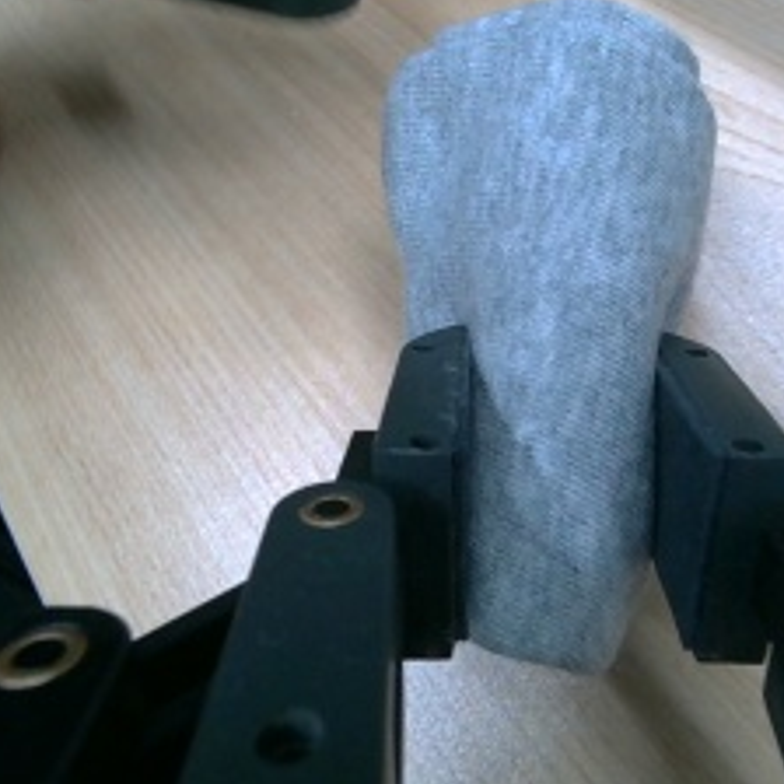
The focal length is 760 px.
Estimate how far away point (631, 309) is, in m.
0.08
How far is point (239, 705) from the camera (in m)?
0.05
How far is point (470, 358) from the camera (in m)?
0.09
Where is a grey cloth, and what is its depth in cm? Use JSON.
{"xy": [547, 113], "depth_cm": 8.6}
